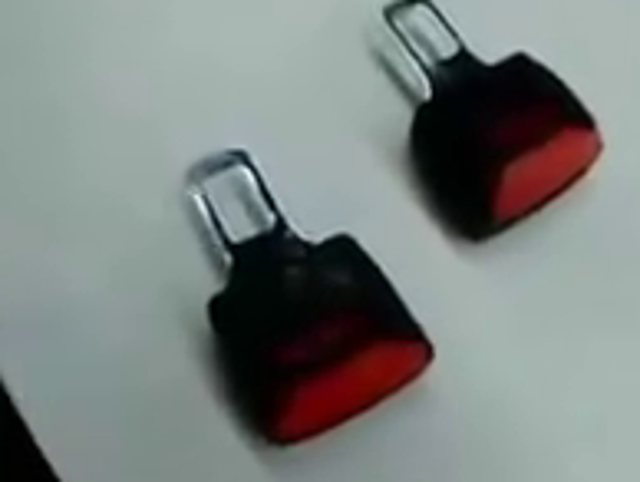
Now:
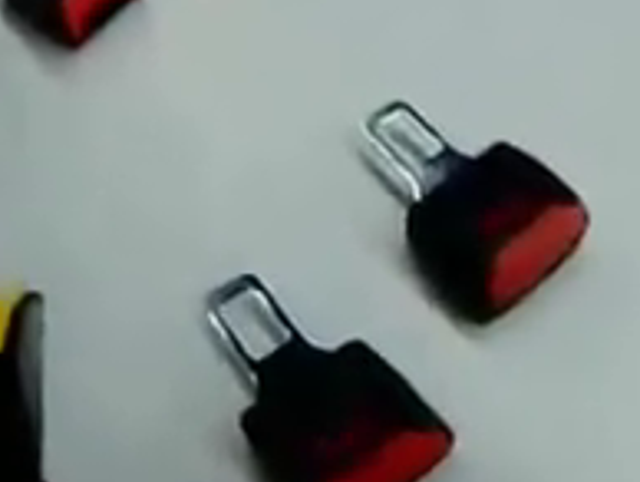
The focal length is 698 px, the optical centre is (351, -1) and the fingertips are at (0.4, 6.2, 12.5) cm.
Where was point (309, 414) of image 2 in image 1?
[283, 310]
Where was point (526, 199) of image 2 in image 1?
[541, 117]
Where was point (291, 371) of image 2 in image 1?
[270, 260]
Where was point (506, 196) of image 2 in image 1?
[521, 110]
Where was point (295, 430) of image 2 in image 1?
[265, 325]
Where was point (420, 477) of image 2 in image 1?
[394, 391]
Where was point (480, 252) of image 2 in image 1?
[486, 164]
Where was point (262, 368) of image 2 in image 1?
[239, 251]
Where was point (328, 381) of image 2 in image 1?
[308, 276]
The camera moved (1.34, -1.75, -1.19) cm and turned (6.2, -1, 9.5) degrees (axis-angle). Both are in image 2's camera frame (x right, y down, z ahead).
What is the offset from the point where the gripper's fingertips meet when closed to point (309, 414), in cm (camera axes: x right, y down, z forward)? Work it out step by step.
In image 1: (283, 310)
Lens distortion: too large to triangulate
Depth by eye ~ 17.3 cm
Right of the camera ~ -1.2 cm
Down from the camera ~ 11.8 cm
From the fingertips = (right, down, depth) - fingertips = (-1.2, 11.8, 17.3) - (0.4, 6.2, 12.5) = (-1.6, 5.6, 4.8) cm
Between the fingers? no
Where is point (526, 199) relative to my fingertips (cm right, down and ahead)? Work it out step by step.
In image 1: (541, 117)
Lens distortion: large, but it mostly cancels out here
Without the rotation = (541, 117) rotated by (-6.2, 1, -9.5) degrees = (582, 162)
Shift in x = 582 - 526 = 56 px
Pixels from centre = 582 - 351 = 231 px
Depth = (focal length * move right - pixels from centre * move ahead) / shift = (698 * 1.34 - 231 * (-1.19)) / 56 = (935.32 - (-274.89)) / 56 = 1210.21 / 56 = 21.6 cm
Right of the camera ~ 5.7 cm
Down from the camera ~ 6.5 cm
From the fingertips = (right, down, depth) - fingertips = (5.7, 6.5, 21.6) - (0.4, 6.2, 12.5) = (5.3, 0.3, 9.1) cm
Between the fingers? no
